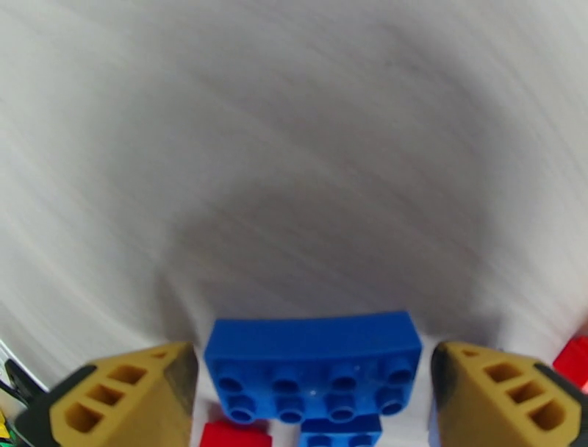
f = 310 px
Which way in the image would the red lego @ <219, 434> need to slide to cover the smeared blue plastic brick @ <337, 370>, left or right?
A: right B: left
A: right
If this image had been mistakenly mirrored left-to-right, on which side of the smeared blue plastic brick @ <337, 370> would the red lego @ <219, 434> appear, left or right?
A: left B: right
B: right
